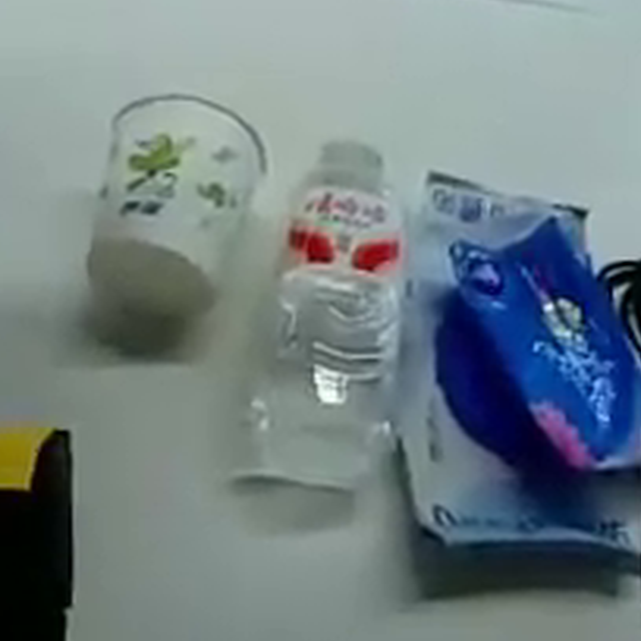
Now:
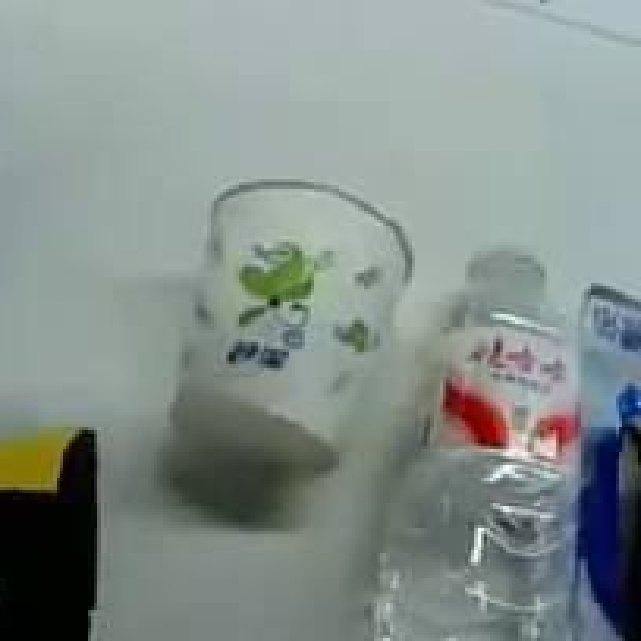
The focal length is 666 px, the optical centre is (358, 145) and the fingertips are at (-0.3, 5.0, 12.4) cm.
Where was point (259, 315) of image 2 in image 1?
[141, 183]
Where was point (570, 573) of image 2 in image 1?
[425, 391]
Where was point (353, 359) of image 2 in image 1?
[214, 211]
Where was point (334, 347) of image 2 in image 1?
[198, 200]
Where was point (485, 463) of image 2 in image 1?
[324, 284]
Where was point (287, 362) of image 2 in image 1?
[162, 210]
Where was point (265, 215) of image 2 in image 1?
[146, 120]
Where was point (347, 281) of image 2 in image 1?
[205, 157]
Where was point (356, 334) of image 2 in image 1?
[214, 193]
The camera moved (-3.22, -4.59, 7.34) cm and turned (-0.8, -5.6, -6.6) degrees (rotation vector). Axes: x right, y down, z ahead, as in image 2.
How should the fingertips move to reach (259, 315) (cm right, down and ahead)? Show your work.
Same point in image 1: (141, 183)
Lens distortion: small
With the camera's turn undone = (141, 183) rotated by (0.8, 5.6, 6.6) degrees = (209, 152)
Shift in y = 152 - 315 = -163 px
Pixels from centre = 152 - 145 = 7 px
Depth = (focal length * move down - pixels from centre * move ahead) / shift = (666 * (-4.59) - 7 * 7.34) / (-163) = (-3056.94 - 51.38) / (-163) = -3108.32 / (-163) = 19.1 cm
Right of the camera ~ -3.0 cm
Down from the camera ~ 5.0 cm
Offset = (right, down, depth) - fingertips = (-3.0, 5.0, 19.1) - (-0.3, 5.0, 12.4) = (-2.7, 0.0, 6.7) cm
Between the fingers? no
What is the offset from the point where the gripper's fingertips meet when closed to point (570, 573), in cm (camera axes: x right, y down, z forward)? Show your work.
Same point in image 1: (425, 391)
Lens distortion: too large to triangulate
Estimated depth ~ 18.6 cm
Right of the camera ~ 7.3 cm
Down from the camera ~ 14.7 cm
Offset = (right, down, depth) - fingertips = (7.3, 14.7, 18.6) - (-0.3, 5.0, 12.4) = (7.6, 9.7, 6.2) cm
Between the fingers? no
